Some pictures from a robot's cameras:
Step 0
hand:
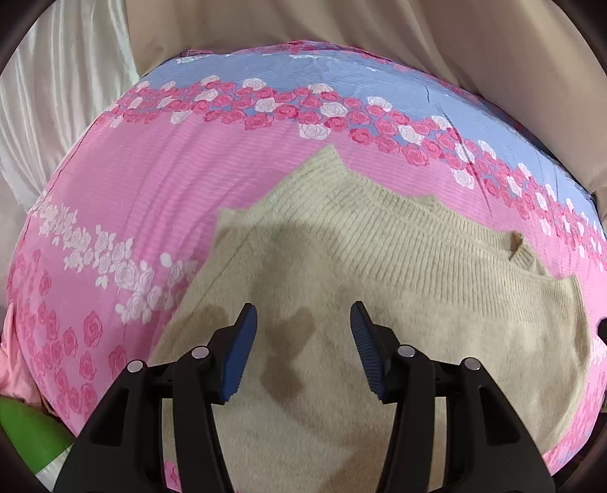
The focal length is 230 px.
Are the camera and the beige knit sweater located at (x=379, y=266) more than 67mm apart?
yes
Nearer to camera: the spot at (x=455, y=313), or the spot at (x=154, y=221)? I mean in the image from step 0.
the spot at (x=455, y=313)
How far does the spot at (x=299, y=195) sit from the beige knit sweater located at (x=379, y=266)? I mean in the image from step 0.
80mm
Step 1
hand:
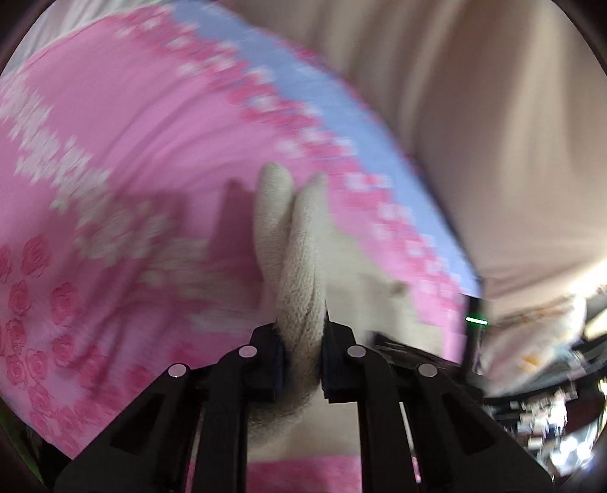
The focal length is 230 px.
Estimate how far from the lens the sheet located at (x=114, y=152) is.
166mm
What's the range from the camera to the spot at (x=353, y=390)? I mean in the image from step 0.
128mm
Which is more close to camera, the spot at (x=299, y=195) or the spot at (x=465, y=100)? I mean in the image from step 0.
the spot at (x=299, y=195)
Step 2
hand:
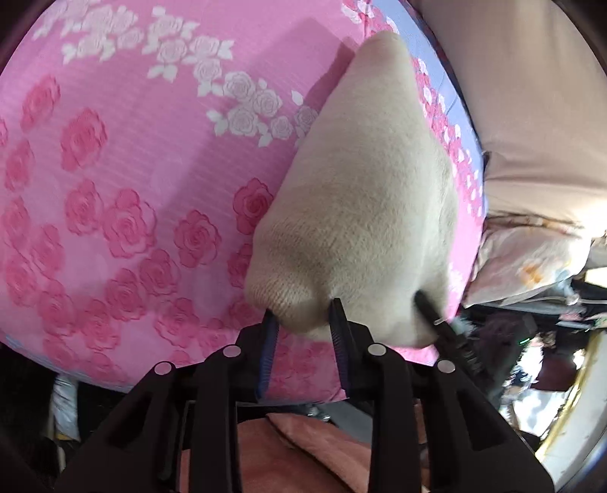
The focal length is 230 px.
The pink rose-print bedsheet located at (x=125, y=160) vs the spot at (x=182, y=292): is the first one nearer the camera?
yes
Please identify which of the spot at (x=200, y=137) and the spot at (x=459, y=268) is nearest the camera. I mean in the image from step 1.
the spot at (x=200, y=137)
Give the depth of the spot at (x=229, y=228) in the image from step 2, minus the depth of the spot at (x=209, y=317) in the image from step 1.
-38mm
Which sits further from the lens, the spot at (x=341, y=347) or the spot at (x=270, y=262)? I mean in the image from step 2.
the spot at (x=270, y=262)
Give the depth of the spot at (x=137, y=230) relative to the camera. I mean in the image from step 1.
173mm
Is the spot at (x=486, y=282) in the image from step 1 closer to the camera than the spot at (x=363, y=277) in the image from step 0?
no
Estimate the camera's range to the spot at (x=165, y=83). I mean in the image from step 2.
107mm
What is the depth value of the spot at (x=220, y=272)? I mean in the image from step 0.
155mm
